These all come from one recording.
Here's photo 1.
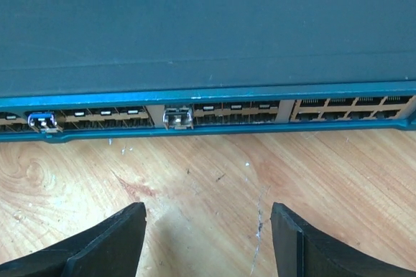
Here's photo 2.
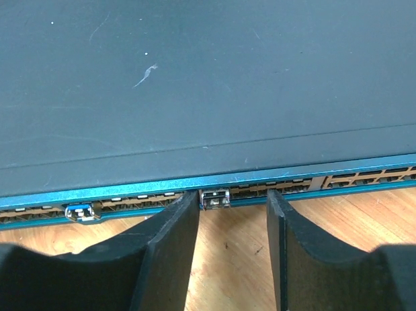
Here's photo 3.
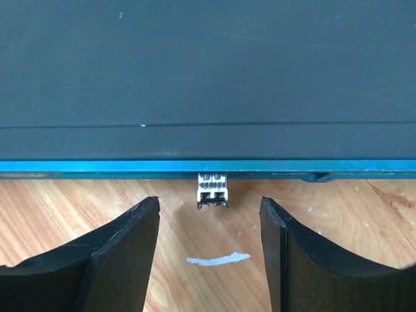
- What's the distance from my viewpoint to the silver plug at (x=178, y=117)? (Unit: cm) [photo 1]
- 15.1 cm
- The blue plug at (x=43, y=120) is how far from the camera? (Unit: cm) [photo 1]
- 15.2 cm
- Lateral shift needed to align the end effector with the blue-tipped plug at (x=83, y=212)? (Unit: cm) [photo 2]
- 7.4 cm to the left
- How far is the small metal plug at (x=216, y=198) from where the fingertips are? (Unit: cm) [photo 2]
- 0.9 cm
